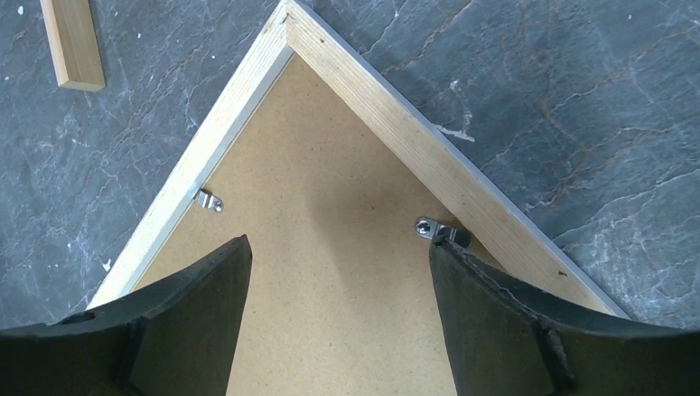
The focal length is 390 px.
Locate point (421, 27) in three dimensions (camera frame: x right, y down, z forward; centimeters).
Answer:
(2.9, -7.0, 16.0)

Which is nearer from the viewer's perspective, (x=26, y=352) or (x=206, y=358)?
(x=26, y=352)

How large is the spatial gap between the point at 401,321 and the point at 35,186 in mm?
306

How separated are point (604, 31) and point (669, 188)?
5.7 cm

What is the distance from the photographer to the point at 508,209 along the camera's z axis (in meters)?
0.145

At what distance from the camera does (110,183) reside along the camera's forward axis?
0.258 metres

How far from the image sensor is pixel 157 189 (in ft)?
0.782

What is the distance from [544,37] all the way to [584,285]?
9.0cm

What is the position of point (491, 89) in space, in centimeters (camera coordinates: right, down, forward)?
(5.4, -4.2, 15.1)

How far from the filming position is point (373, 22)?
0.554 feet

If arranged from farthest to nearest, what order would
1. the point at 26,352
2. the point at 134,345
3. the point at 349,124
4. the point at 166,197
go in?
the point at 166,197 > the point at 349,124 > the point at 134,345 > the point at 26,352

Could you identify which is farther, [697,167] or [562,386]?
[697,167]

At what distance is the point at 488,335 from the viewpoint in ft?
0.301

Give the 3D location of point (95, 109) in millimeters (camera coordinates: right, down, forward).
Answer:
(-172, -59, 259)

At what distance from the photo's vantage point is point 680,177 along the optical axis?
0.128m

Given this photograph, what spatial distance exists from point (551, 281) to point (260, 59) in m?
0.149

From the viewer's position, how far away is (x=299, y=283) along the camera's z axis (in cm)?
18.9

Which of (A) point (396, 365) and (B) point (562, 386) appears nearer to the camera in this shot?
(B) point (562, 386)

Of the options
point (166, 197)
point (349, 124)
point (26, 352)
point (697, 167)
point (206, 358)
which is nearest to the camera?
point (26, 352)

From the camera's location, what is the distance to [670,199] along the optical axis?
130 mm

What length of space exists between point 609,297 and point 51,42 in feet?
1.041

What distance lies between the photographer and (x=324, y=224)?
0.591ft
